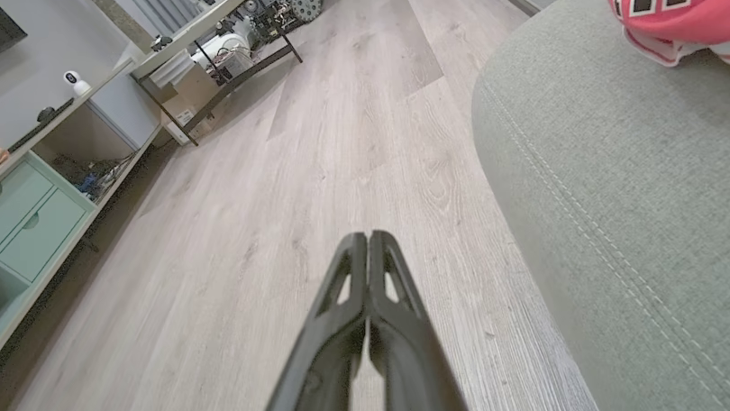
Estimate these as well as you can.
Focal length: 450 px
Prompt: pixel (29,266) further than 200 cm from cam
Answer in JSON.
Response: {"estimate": false}

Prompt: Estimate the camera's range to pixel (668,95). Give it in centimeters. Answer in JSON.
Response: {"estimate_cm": 28}

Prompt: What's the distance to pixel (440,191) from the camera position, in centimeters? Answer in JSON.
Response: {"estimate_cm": 95}

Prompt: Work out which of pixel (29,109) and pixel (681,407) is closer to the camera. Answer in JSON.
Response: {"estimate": "pixel (681,407)"}

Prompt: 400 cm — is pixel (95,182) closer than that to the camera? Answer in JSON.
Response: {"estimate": true}

